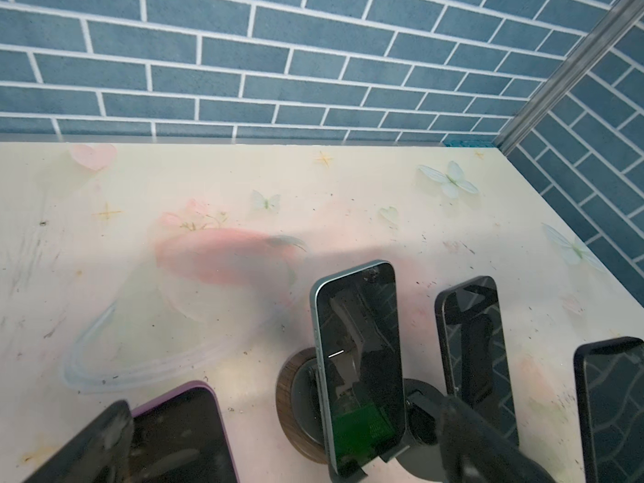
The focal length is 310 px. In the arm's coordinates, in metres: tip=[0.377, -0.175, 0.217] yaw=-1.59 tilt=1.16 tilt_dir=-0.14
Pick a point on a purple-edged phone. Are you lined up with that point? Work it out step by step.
Purple-edged phone: pixel (179, 451)
Spot straight below the gripper: (233, 453)
Offset right in the picture ≈ -0.028 m
Offset up in the picture ≈ -0.001 m
Picture right, in the arm's axes = (cos(yaw), sin(yaw)) = (cos(-1.59), sin(-1.59)) = (-0.019, -1.000)
Picture up, in the arm's axes = (-sin(yaw), cos(yaw)) = (1.000, -0.019)
Move = offset right · picture right + offset up · picture up = -0.028 · (-0.019, -1.000) + (-0.001) · (1.000, -0.019) = (0.000, 0.028) m
New position = tip + move = (0.377, -0.175) + (0.000, 0.028) = (0.377, -0.147) m
Length of the move = √(0.000² + 0.028²) = 0.028 m
Lined up (within 0.02 m)? 0.028 ≥ 0.02, so no
